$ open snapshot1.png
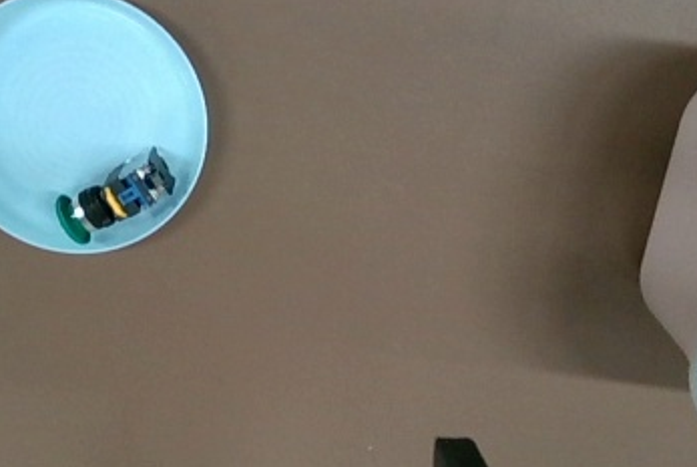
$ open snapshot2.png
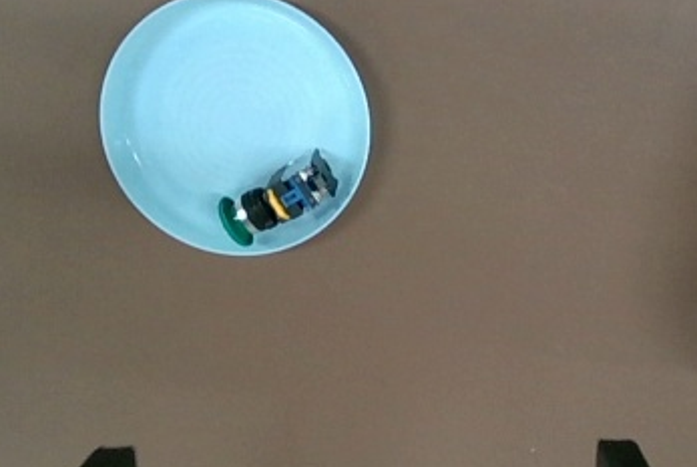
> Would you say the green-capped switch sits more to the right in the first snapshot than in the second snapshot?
No.
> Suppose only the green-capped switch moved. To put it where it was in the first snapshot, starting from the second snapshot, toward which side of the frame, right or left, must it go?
Left.
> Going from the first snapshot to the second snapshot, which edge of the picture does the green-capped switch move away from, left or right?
Left.
